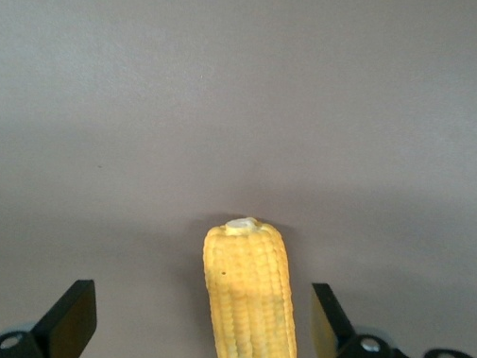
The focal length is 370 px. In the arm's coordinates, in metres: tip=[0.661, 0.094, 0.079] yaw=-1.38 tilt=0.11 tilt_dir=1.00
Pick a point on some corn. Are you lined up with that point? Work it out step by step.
Corn: pixel (245, 251)
Going straight down, the gripper lands at: (214, 264)
Gap right in the image ≈ 0.017 m
Gap up in the image ≈ 0.008 m
Image right, in the arm's axes = (cos(yaw), sin(yaw)) = (cos(-1.38), sin(-1.38)) = (0.190, -0.982)
Image up, in the arm's axes = (-sin(yaw), cos(yaw)) = (0.982, 0.190)
Move = gap right × image right + gap up × image up = 0.017 × (0.190, -0.982) + 0.008 × (0.982, 0.190) = (0.011, -0.015) m
New position = tip + move = (0.661, 0.094) + (0.011, -0.015) = (0.672, 0.079) m
Distance to move = √(0.011² + (-0.015)²) = 0.019 m
Lined up (within 0.02 m)? 0.019 < 0.02, so yes
